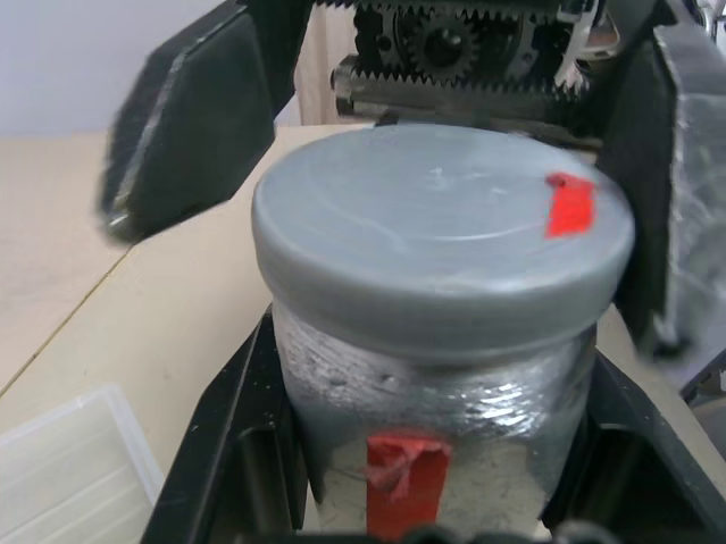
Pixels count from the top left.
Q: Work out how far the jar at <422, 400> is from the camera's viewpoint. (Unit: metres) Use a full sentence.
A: The z-distance from the camera to the jar at <422, 400> is 0.053 metres.
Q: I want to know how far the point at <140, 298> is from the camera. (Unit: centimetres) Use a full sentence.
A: Relative to the camera, the point at <140, 298> sits at a depth of 34.2 centimetres.
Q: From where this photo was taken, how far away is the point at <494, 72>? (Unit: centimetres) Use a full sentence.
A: The estimated depth of the point at <494, 72> from the camera is 9.6 centimetres.
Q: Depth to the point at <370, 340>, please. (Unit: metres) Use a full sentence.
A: The depth of the point at <370, 340> is 0.050 metres.
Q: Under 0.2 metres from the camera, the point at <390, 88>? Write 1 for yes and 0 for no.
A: 1
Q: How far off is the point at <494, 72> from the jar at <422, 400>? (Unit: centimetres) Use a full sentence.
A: A string stretched from the jar at <422, 400> to the point at <494, 72> would measure 7.5 centimetres.
